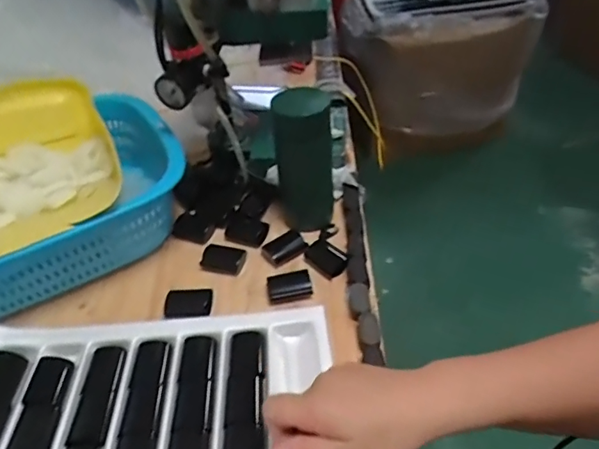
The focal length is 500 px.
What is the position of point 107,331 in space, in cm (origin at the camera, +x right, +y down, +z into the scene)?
(-19.2, 10.7, 49.7)

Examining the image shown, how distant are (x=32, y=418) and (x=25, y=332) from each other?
97 mm

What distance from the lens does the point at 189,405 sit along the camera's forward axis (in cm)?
43.7

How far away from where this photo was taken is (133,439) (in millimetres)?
414

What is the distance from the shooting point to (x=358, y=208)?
0.614 m

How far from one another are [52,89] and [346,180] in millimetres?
404

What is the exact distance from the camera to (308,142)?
561mm

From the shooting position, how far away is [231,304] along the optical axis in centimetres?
53.7

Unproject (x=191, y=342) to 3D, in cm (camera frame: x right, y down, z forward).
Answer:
(-10.6, 11.6, 48.8)

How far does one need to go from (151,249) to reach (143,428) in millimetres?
232

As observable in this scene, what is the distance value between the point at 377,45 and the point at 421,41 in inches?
5.75

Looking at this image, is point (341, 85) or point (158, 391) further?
point (341, 85)

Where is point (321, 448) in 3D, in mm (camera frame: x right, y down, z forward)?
(15, 155, 343)

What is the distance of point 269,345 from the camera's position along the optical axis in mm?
480

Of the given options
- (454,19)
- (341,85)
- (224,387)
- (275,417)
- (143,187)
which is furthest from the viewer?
(454,19)

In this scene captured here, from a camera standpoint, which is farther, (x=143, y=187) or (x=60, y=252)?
(x=143, y=187)

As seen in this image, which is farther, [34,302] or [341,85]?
[341,85]

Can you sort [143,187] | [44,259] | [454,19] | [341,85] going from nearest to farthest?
[44,259], [143,187], [341,85], [454,19]

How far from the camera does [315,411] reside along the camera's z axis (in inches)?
13.74

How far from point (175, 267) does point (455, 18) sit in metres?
1.421

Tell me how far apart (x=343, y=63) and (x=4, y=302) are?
715mm

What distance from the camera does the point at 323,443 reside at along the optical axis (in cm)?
34.3

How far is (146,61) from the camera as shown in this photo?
0.722m
